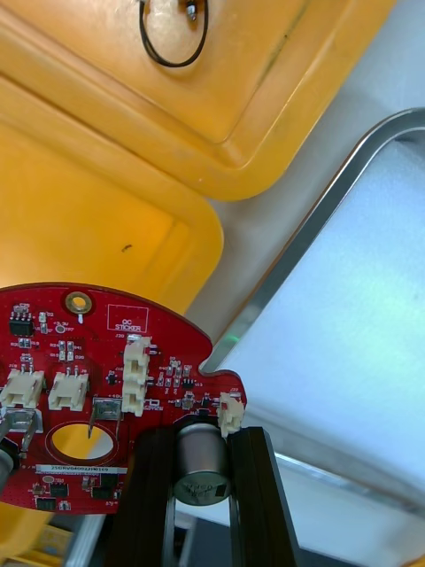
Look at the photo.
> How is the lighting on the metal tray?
The lighting is bright, with a pale, washed-out glare on the tray's surface.
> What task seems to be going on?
A gripper seems to be holding a red circuit board over some trays, perhaps to move or sort it.
> dist the metal tray at (x=300, y=249) to the round red circuit board at (x=97, y=381)? A rough figure will do.
0.15 meters
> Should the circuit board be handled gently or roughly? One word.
Gently
> What is the true 3D distance from the spot at pixel (x=405, y=267) to the spot at pixel (x=228, y=166)? A rough figure will do.
0.17 meters
